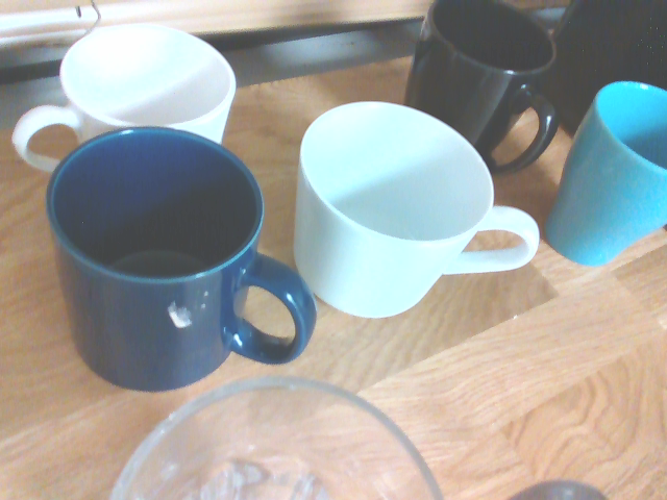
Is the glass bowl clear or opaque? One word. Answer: Clear
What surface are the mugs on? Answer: A wooden countertop
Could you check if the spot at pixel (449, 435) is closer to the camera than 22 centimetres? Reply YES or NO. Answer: NO
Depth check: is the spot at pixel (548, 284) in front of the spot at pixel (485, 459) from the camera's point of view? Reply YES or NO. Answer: NO
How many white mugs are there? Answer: Two white mugs
